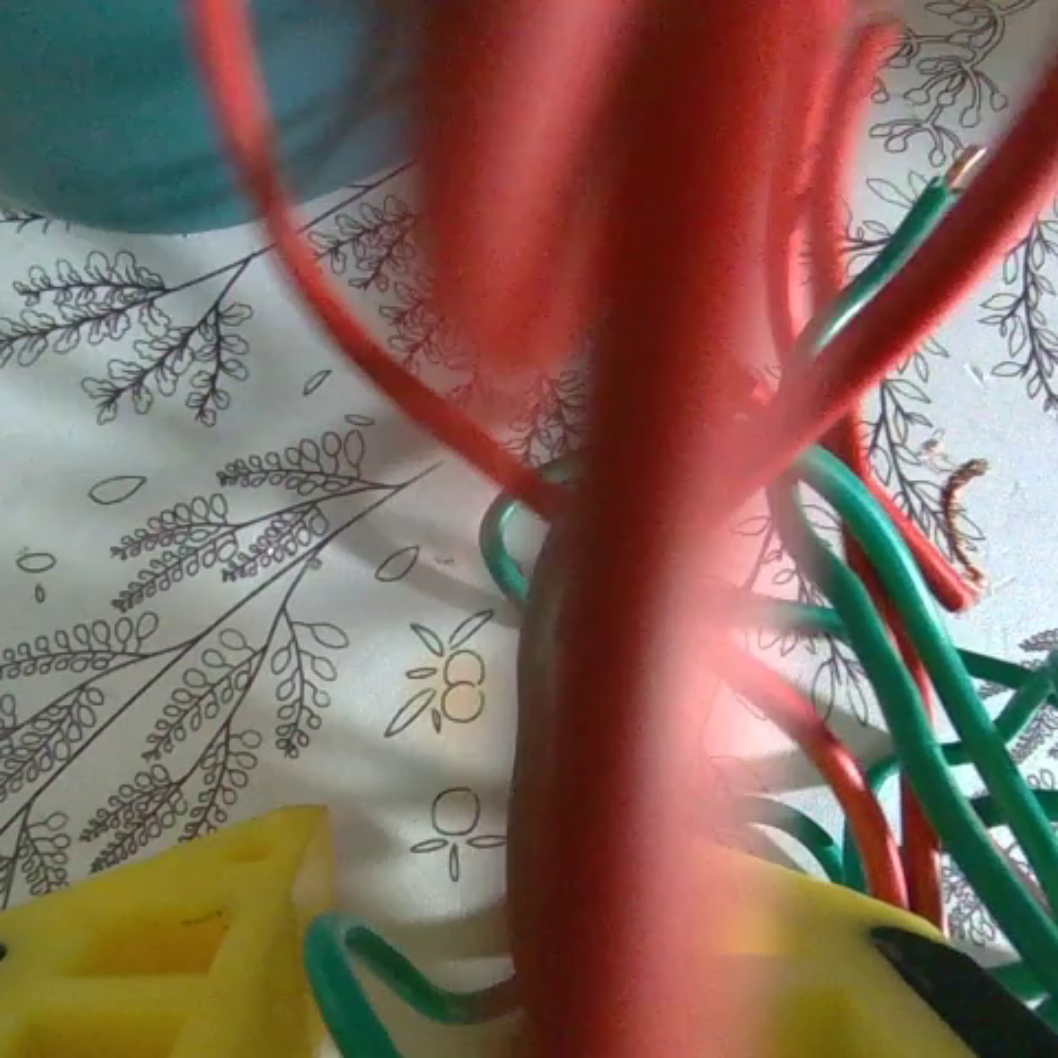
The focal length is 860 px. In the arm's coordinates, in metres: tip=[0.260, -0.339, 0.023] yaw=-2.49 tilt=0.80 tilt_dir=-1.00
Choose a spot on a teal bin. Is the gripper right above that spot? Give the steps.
Teal bin: at (69, 104)
Where the gripper would land: (429, 844)
Gap right in the picture ≈ -0.042 m
Gap up in the picture ≈ 0.076 m
Picture right, in the arm's axes = (cos(yaw), sin(yaw)) = (cos(-2.49), sin(-2.49)) = (-0.795, -0.606)
Picture up, in the arm's axes = (-sin(yaw), cos(yaw)) = (0.606, -0.795)
Move = gap right × picture right + gap up × picture up = -0.042 × (-0.795, -0.606) + 0.076 × (0.606, -0.795) = (0.079, -0.035) m
New position = tip + move = (0.260, -0.339) + (0.079, -0.035) = (0.339, -0.374) m
Distance to move = √(0.079² + (-0.035)²) = 0.086 m
Lined up (within 0.02 m)? 0.086 ≥ 0.02, so no
